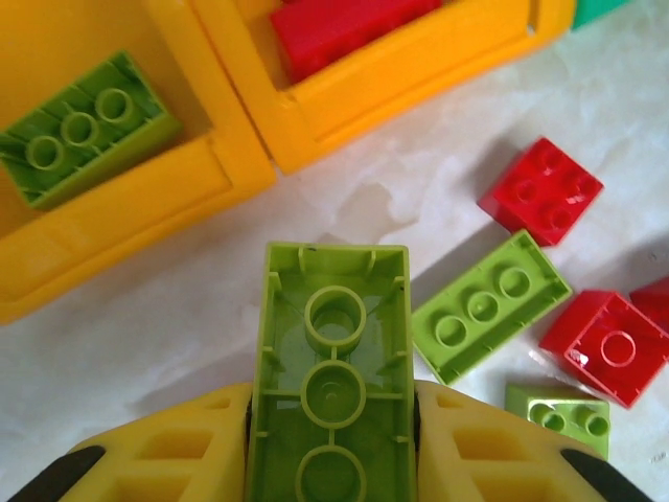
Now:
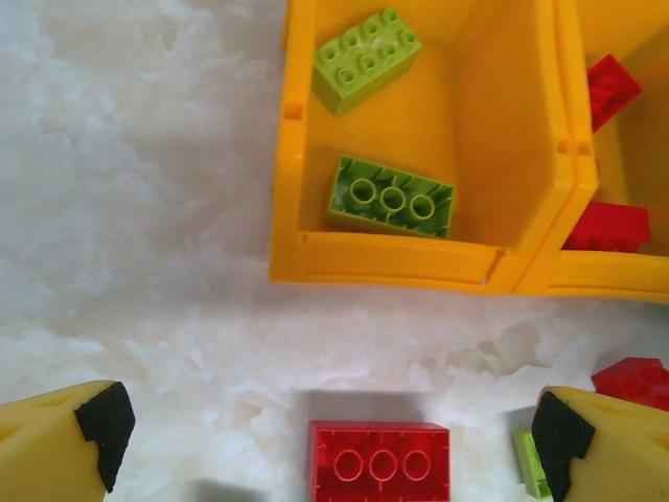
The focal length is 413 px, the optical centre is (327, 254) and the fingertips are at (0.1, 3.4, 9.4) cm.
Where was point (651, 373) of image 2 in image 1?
[536, 162]
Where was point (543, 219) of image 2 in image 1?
[202, 70]
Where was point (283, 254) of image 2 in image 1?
out of view
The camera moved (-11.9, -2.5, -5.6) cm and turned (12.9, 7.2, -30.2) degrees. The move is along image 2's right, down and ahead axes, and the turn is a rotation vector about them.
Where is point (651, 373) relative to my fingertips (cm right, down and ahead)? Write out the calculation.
Match in image 1: (536, 162)
Lens distortion: small
Corrected for the turn = (536, 162) rotated by (-12.9, -7.2, 30.2) degrees = (470, 353)
Disparity in x = 470 - 651 = -181 px
Pixels from centre = 470 - 327 = 143 px
Depth = (focal length × move right - pixels from centre × move ahead) / disparity = (413 × (-11.9) - 143 × (-5.6)) / (-181) = (-4914.7 - (-800.8)) / (-181) = -4113.9 / (-181) = 22.7 cm
Right of the camera ≈ 18.1 cm
Down from the camera ≈ 6.7 cm
Offset = (right, down, depth) - fingertips = (18.1, 6.7, 22.7) - (0.1, 3.4, 9.4) = (18.0, 3.3, 13.3) cm
Would the fingertips close on that exact spot? no
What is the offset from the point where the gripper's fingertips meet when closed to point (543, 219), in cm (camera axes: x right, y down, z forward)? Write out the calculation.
Match in image 1: (202, 70)
Lens distortion: small
Corrected for the turn = (202, 70) rotated by (-12.9, -7.2, 30.2) degrees = (241, 118)
Disparity in x = 241 - 543 = -302 px
Pixels from centre = 241 - 327 = -86 px
Depth = (focal length × move right - pixels from centre × move ahead) / disparity = (413 × (-11.9) - (-86) × (-5.6)) / (-302) = (-4914.7 - 481.6) / (-302) = -5396.3 / (-302) = 17.9 cm
Right of the camera = (x - centre x) × depth / focal length = (543 - 327) × 17.9 / 413 = 9.4 cm
Down from the camera = (y - centre y) × depth / focal length = (219 - 254) × 17.9 / 413 = -1.5 cm
Offset = (right, down, depth) - fingertips = (9.4, -1.5, 17.9) - (0.1, 3.4, 9.4) = (9.3, -4.9, 8.5) cm
Would the fingertips close on that exact spot? no
